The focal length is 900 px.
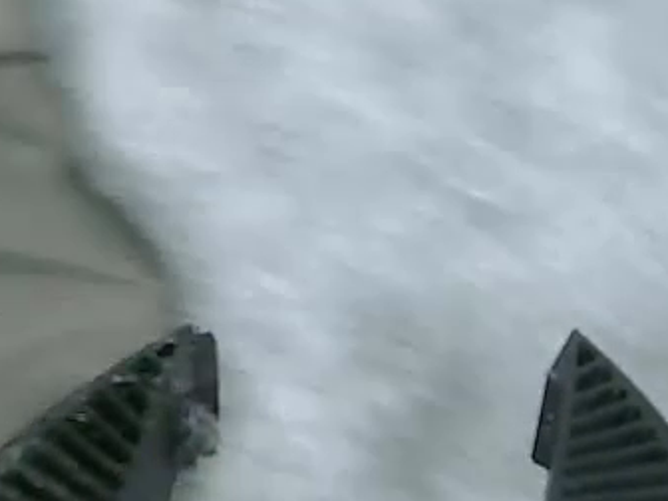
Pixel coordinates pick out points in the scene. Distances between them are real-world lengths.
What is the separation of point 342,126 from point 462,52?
0.025 m

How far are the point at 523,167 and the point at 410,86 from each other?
2.6cm

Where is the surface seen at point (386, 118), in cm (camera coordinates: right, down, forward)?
(1.0, -2.4, 16.6)

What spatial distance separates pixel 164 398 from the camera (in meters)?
0.115

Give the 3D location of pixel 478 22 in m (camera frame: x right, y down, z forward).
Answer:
(0.026, -0.041, 0.162)

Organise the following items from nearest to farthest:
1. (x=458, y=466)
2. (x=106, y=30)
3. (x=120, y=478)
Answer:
(x=120, y=478)
(x=106, y=30)
(x=458, y=466)

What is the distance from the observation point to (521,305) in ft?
0.581

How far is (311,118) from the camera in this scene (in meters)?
0.165

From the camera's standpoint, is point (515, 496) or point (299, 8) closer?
point (299, 8)

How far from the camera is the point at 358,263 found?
172mm

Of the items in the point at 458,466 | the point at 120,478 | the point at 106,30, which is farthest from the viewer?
the point at 458,466

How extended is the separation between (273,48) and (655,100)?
7.0 centimetres

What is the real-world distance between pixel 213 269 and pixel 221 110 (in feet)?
0.099

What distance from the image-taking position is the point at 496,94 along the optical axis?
0.544 feet

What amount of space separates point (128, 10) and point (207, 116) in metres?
0.023

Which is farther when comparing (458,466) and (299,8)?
(458,466)

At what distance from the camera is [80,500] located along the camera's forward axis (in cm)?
9.7

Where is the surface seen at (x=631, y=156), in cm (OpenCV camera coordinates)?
(5.5, -1.7, 17.0)

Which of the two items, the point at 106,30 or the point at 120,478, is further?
the point at 106,30

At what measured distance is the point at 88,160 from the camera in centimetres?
16.4

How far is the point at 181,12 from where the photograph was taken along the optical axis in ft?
0.518

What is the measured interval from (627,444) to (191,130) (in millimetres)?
94

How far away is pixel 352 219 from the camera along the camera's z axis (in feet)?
0.558
